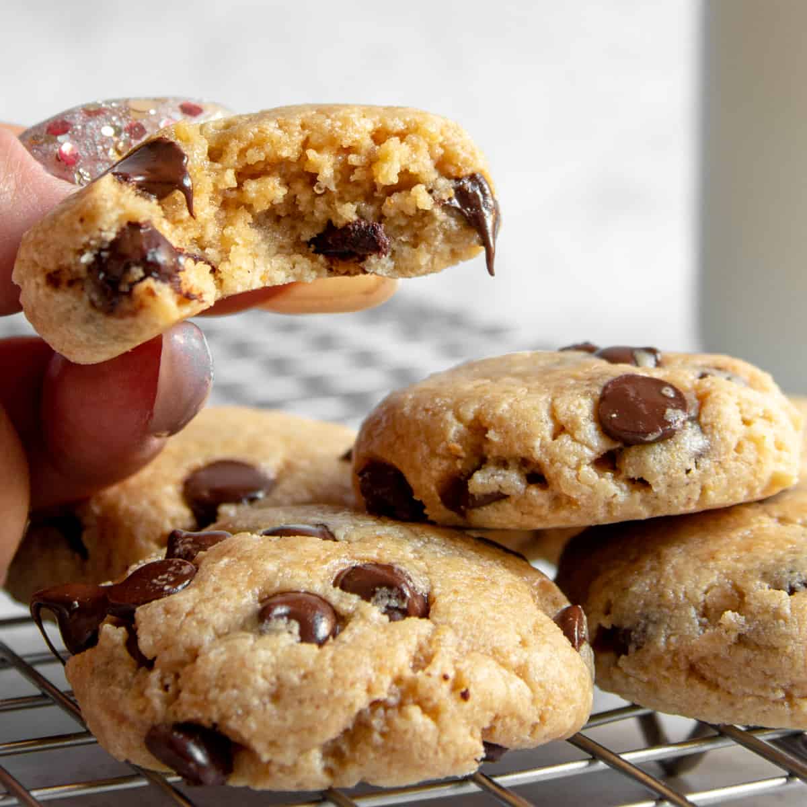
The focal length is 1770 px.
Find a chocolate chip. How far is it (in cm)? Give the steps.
Position in the image: (479, 211)
Edge pixels: (465, 177), (495, 273)
Size in the image = √((495 − 465)² + (273 − 177)²) = 101 px
Physical size ≈ 1.1 cm
Depth = focal length × physical size / size in the image = 1770 × 1.1 / 101 = 19.3 cm
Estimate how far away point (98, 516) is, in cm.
22.4
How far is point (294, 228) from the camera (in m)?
0.20
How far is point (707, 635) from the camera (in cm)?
19.2
